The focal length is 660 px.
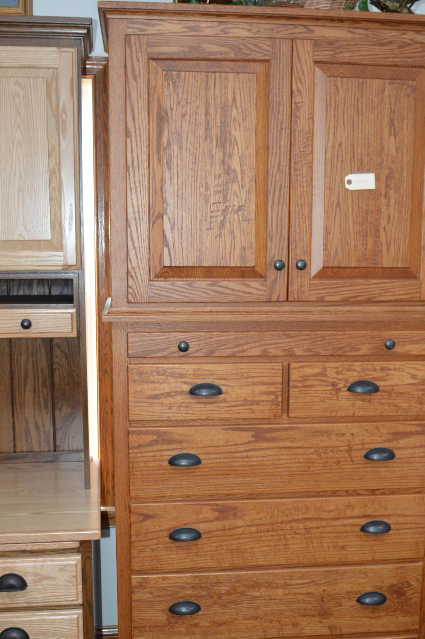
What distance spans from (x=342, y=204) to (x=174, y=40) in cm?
60

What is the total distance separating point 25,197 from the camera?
6.34 feet

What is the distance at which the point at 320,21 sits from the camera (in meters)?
1.77

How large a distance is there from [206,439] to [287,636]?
0.65 metres

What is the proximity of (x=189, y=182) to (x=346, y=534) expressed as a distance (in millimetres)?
1093

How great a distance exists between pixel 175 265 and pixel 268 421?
0.50m

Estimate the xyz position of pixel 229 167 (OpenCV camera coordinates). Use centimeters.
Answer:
(5, -40, 178)

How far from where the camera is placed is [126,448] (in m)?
1.81

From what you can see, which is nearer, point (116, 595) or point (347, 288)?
point (347, 288)

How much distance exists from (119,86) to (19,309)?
70cm

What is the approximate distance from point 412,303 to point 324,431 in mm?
440

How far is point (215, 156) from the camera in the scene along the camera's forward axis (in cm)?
177

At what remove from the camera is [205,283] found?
1.79 m

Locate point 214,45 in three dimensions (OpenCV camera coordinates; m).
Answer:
(0.01, -0.70, 1.74)

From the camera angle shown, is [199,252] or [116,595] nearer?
[199,252]

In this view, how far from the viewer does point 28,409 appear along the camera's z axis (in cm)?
229

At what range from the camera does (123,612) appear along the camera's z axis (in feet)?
6.05

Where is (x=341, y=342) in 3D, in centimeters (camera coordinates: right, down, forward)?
(36, 6, 184)

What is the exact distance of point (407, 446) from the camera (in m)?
1.90

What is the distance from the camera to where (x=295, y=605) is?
1894 millimetres

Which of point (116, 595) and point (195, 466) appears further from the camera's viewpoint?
point (116, 595)
